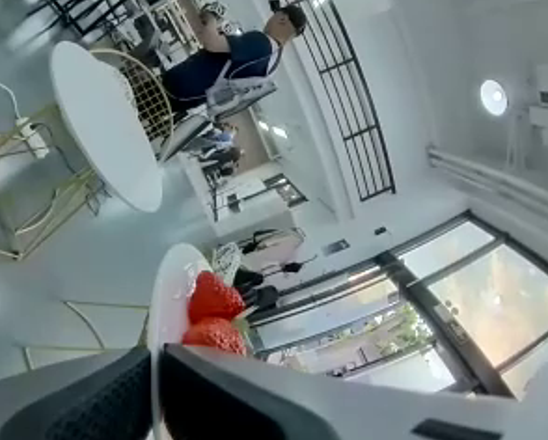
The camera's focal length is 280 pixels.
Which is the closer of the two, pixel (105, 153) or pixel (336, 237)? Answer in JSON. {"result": "pixel (105, 153)"}
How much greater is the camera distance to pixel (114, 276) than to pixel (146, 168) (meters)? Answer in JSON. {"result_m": 0.73}
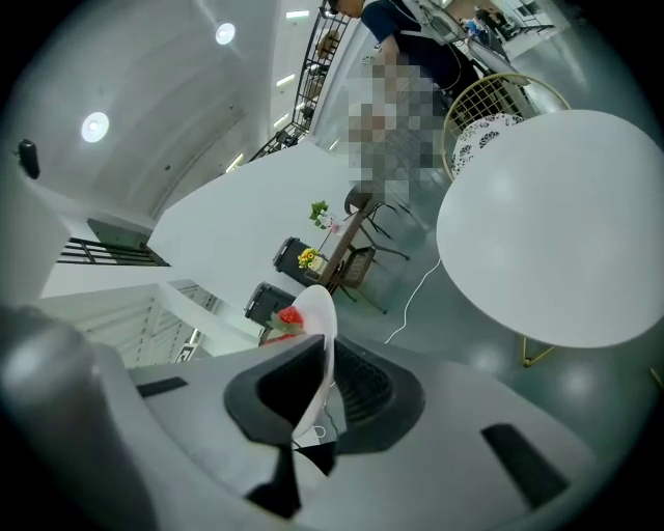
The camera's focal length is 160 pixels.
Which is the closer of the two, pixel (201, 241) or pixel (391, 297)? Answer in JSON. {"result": "pixel (391, 297)"}
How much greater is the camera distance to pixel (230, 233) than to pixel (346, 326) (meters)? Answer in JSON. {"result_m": 0.72}
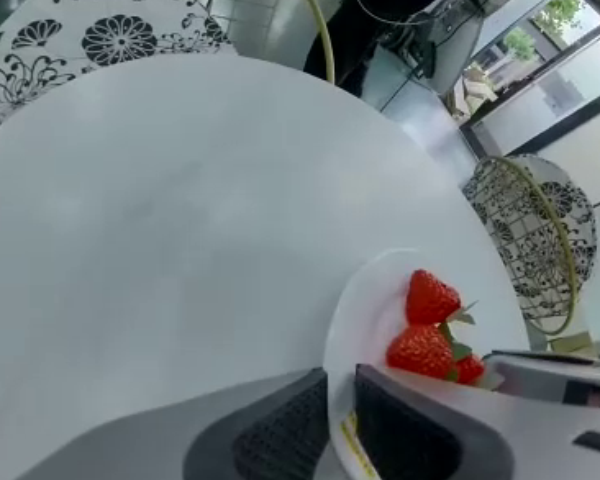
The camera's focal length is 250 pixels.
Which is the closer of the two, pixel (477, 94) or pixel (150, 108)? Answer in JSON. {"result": "pixel (150, 108)"}
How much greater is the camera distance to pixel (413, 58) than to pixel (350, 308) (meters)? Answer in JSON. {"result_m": 2.58}
